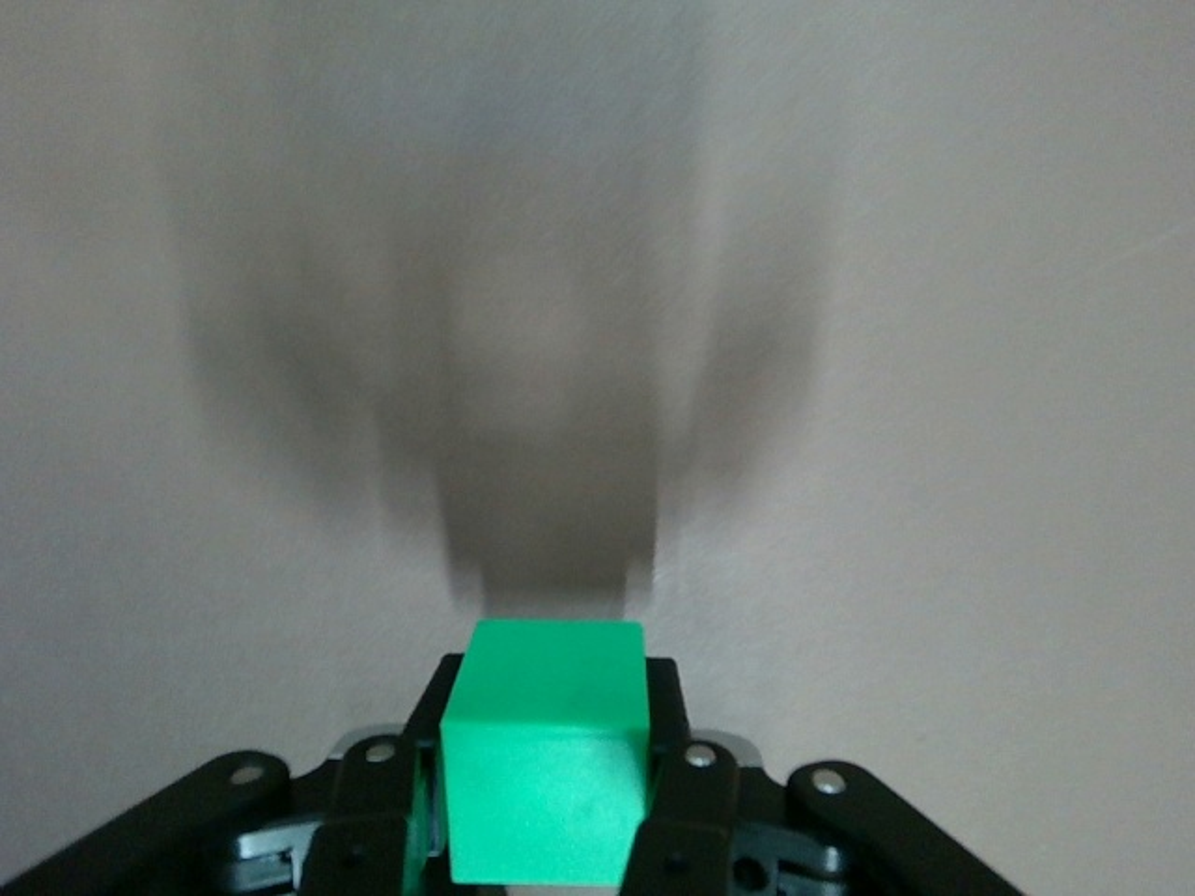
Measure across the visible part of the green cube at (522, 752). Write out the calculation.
Physical size ≈ 3.3 cm
Endpoints: (441, 752), (646, 752)
Apparent size = 646 − 441 = 205 px
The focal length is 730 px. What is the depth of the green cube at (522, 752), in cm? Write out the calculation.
Depth = focal length × physical size / apparent size = 730 × 3.3 / 205 = 11.8 cm
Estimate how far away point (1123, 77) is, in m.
0.153
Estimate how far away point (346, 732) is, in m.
0.207
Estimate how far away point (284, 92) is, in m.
0.156
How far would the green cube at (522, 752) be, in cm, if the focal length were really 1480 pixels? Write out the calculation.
Depth = focal length × physical size / apparent size = 1480 × 3.3 / 205 = 23.8 cm
